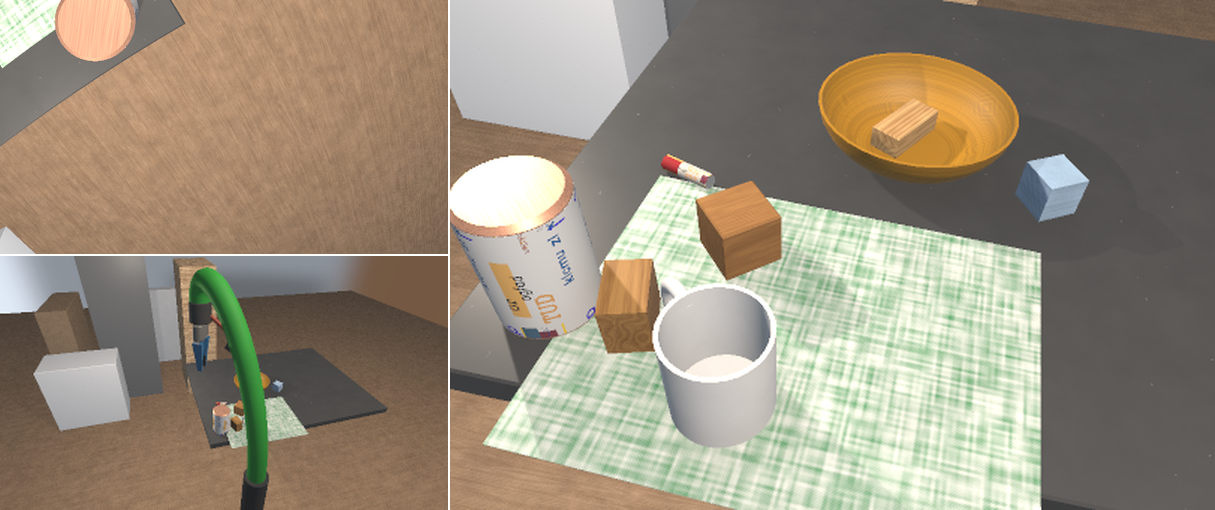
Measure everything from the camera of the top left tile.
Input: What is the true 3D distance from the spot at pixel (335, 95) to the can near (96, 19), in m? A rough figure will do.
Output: About 1.3 m.
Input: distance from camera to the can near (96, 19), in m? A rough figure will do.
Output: Around 0.3 m.
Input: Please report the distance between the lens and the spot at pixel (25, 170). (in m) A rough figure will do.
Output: I'd estimate 1.3 m.
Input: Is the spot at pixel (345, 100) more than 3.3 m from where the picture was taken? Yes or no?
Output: no
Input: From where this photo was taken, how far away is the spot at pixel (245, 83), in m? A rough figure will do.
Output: That's 1.3 m.
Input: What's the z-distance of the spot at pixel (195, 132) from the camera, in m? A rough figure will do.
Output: 1.4 m from the camera.
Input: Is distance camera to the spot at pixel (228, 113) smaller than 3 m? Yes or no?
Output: yes
